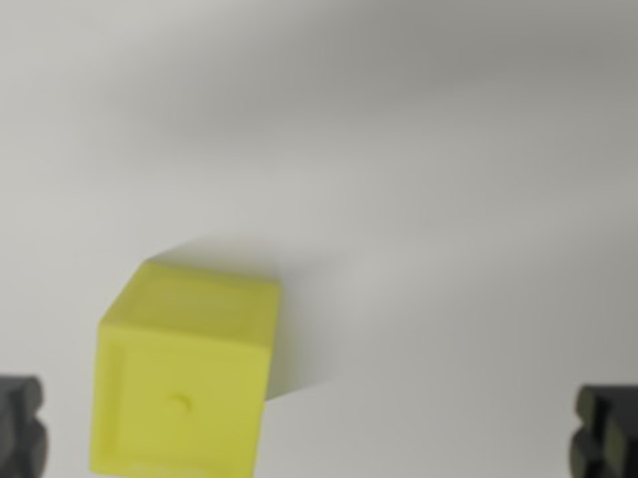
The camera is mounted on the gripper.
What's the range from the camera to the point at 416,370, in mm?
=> 269 millimeters.
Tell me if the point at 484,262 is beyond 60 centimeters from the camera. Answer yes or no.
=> No
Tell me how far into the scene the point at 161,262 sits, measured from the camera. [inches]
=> It's roughly 10.1 inches from the lens.
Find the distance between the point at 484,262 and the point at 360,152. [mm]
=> Roughly 63 millimeters in a straight line.
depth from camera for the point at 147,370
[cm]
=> That's 21.1 centimeters.
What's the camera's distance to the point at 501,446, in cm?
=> 27.9 centimeters.
